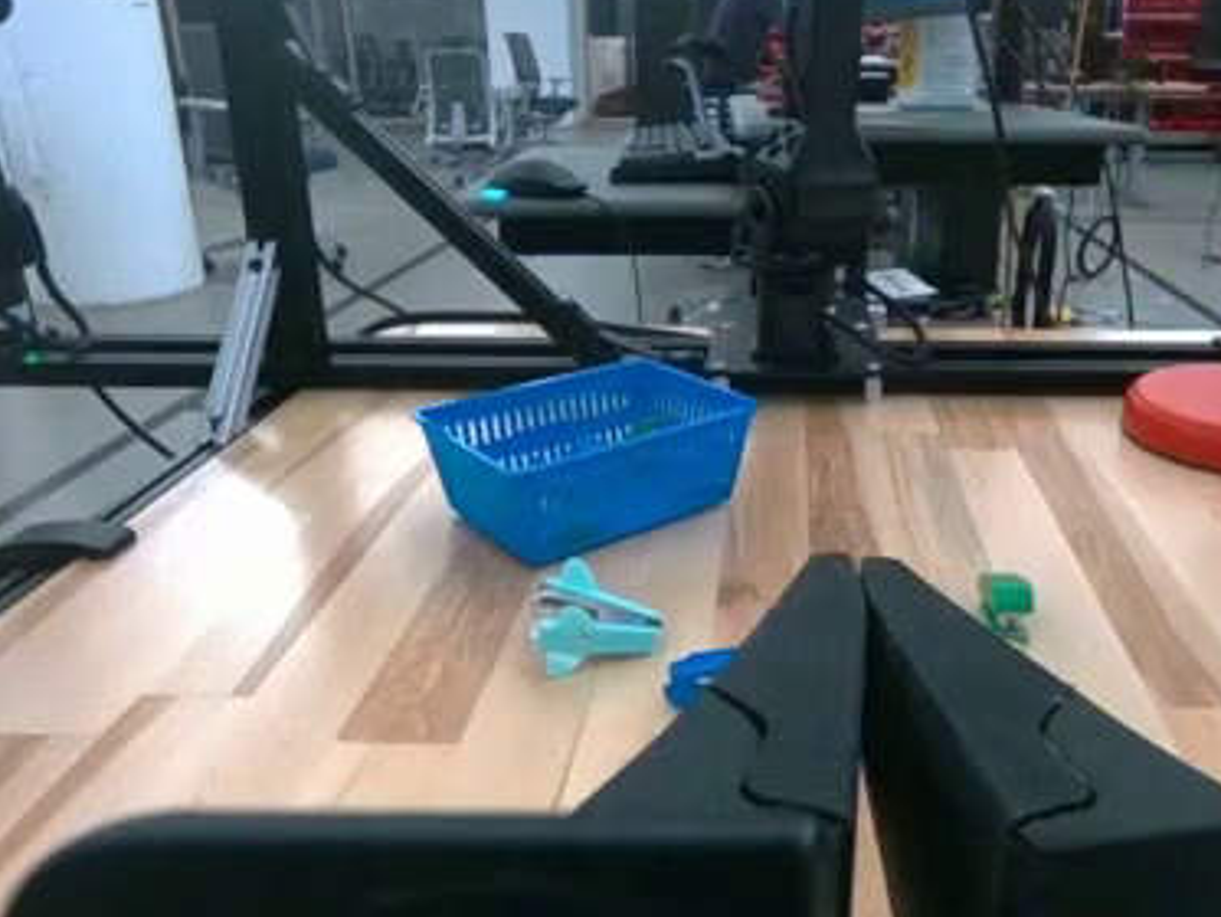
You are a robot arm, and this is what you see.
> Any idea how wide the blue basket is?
It's about 15.7cm across.
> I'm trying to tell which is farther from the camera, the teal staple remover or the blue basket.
The blue basket, by depth.
